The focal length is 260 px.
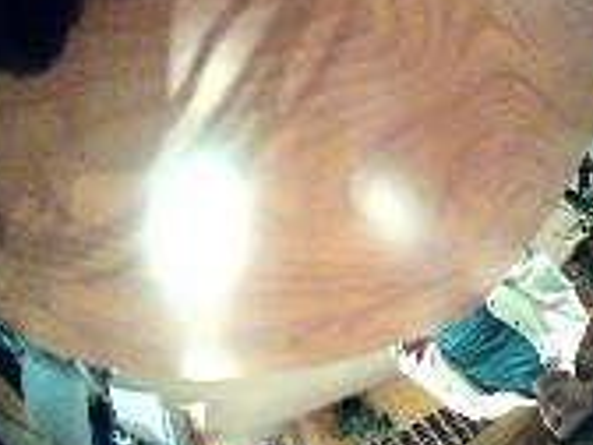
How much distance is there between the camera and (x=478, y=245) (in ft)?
0.617

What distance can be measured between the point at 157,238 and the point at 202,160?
0.126ft

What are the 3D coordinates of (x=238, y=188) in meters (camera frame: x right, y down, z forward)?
(-0.020, -0.011, 0.094)

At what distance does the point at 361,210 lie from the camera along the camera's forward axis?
117 mm

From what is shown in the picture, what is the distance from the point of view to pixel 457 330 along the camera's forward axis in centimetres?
68.8

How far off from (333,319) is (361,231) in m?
0.081

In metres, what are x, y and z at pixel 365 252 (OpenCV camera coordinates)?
(0.035, 0.017, 0.140)

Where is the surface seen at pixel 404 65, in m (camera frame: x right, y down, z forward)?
(0.036, -0.053, 0.075)

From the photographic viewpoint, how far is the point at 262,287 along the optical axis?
0.444 feet

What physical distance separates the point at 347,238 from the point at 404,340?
210 mm

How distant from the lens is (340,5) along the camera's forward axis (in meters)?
0.058

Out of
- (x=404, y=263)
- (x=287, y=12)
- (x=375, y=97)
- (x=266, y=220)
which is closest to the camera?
(x=287, y=12)

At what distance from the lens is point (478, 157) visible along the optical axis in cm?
11.8

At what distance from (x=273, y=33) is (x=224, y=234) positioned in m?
0.074

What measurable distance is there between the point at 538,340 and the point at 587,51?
73.2 cm

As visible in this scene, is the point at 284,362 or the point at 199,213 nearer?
the point at 199,213

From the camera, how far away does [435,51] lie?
0.238ft

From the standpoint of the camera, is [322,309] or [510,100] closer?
[510,100]

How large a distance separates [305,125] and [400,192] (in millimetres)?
60

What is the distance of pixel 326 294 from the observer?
156 millimetres

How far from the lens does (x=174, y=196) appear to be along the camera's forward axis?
0.090 metres

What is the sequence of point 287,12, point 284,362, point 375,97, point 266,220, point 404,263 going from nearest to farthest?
point 287,12
point 375,97
point 266,220
point 404,263
point 284,362

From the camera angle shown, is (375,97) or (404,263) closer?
(375,97)
